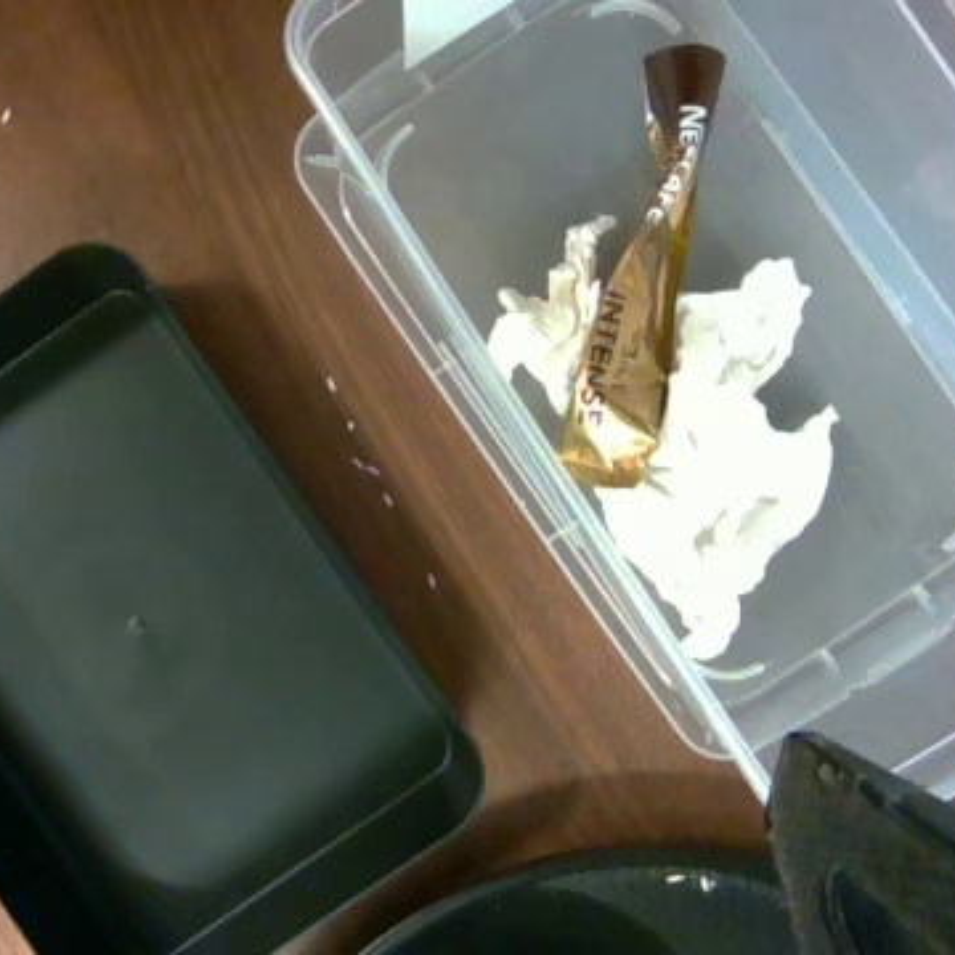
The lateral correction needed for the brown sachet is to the right.
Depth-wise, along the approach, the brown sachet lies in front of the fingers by 0.24 m.
